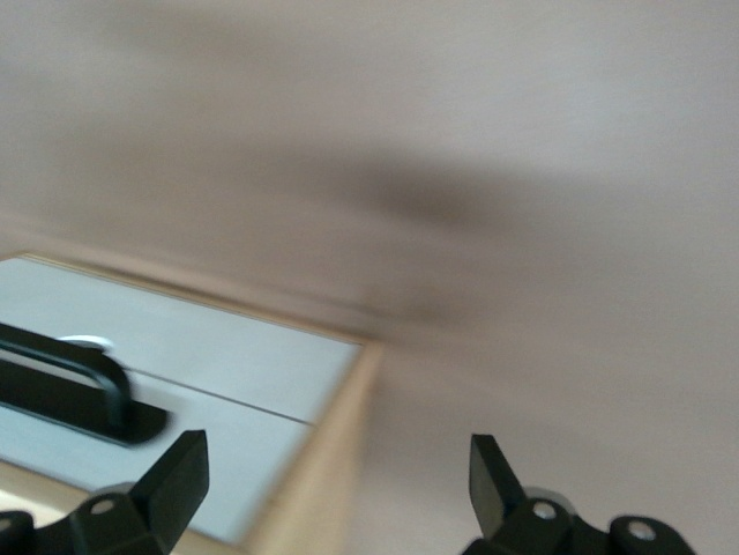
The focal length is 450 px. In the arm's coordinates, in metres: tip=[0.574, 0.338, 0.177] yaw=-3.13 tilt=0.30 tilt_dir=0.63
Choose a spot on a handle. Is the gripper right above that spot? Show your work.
Handle: at (83, 361)
Where the gripper would land: (415, 293)
Gap right in the image ≈ -0.138 m
Gap up in the image ≈ 0.006 m, ignoring height (the point only appears below the landing spot because of the viewpoint)
Image right, in the arm's axes = (cos(yaw), sin(yaw)) = (cos(-3.13), sin(-3.13)) = (-1.000, -0.012)
Image up, in the arm's axes = (-sin(yaw), cos(yaw)) = (0.012, -1.000)
Move = gap right * image right + gap up * image up = -0.138 * (-1.000, -0.012) + 0.006 * (0.012, -1.000) = (0.138, -0.004) m
Target = tip + move = (0.574, 0.338) + (0.138, -0.004) = (0.712, 0.334) m
Length of the move = sqrt(0.138^2 + (-0.004)^2) = 0.138 m
Lined up (within 0.02 m)? 0.138 >= 0.02, so no
